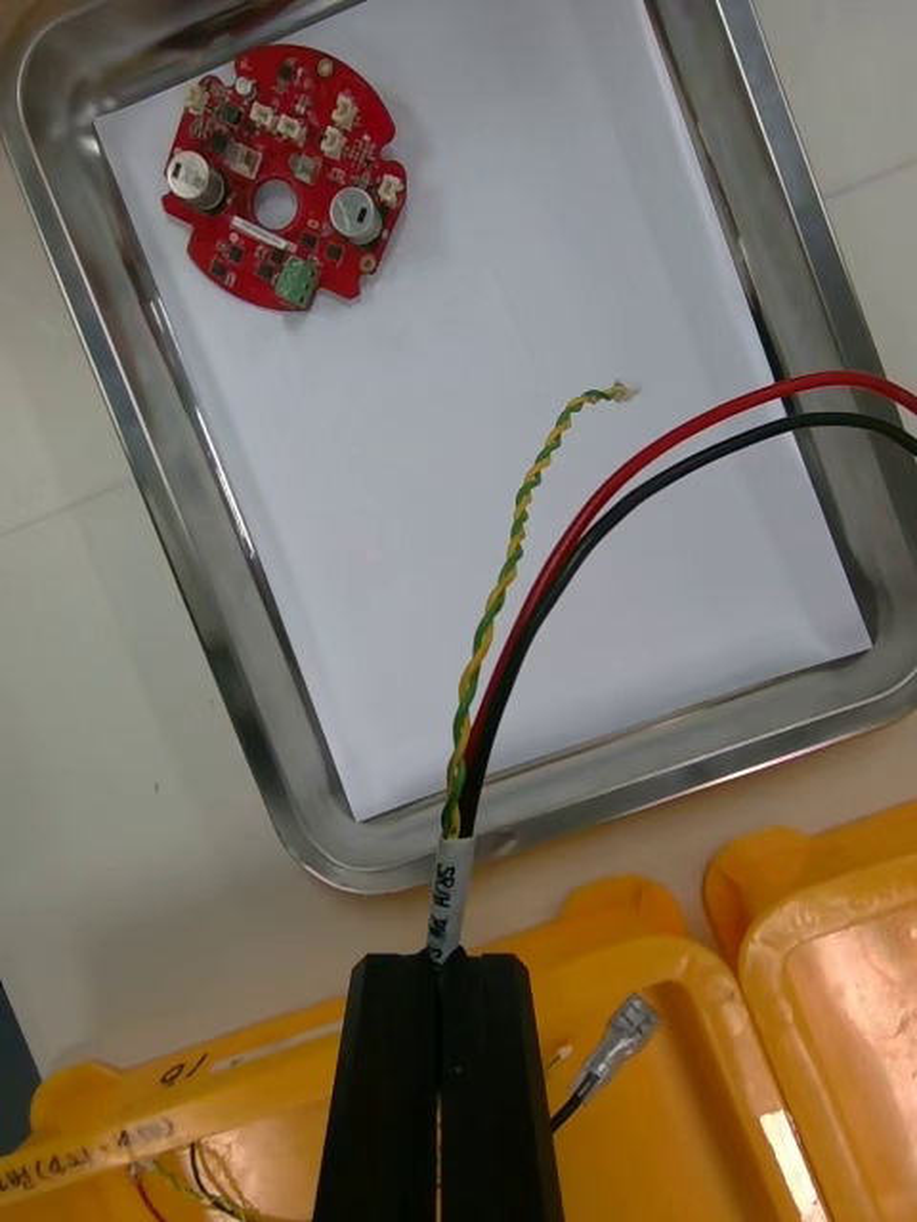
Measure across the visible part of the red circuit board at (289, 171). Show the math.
True size ≈ 9.1 cm
Opposite edges: (254, 304), (321, 53)
Size in pixels = √((321 − 254)² + (304 − 53)²) = 260 px
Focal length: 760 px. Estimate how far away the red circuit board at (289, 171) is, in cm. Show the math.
Distance from the camera = focal length × true size / size in pixels = 760 × 9.1 / 260 = 26.6 cm
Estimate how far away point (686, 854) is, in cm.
30.1
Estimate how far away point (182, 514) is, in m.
0.278
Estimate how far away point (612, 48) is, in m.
0.278
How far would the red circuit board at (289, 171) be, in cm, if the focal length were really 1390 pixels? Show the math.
Distance from the camera = focal length × true size / size in pixels = 1390 × 9.1 / 260 = 48.6 cm
